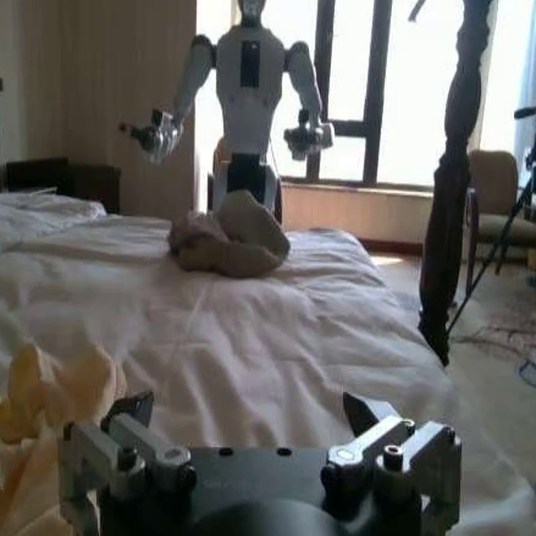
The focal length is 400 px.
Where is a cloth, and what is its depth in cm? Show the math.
Location: (219, 239)
Edge pixels: (180, 265), (275, 220)
Size in pixels = sqrt((275 - 180)^2 + (265 - 220)^2) = 105 px
Physical size ≈ 28.3 cm
Depth = focal length * physical size / size in pixels = 400 * 28.3 / 105 = 107.8 cm
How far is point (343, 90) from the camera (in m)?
4.23
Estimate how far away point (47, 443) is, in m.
0.40
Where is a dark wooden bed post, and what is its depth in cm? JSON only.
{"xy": [442, 258], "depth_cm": 106.3}
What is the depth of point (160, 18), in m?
3.19
